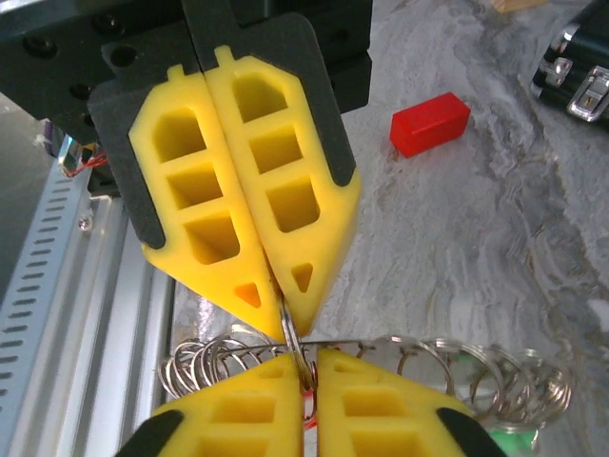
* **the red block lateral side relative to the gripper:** Right.
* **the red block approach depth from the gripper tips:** 24.4 cm.
